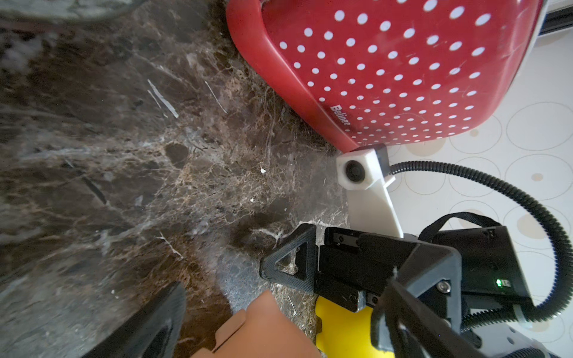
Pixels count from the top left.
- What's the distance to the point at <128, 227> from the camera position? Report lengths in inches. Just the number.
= 5
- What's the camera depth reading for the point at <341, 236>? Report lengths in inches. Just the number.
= 9
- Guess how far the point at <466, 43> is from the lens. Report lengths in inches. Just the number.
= 5
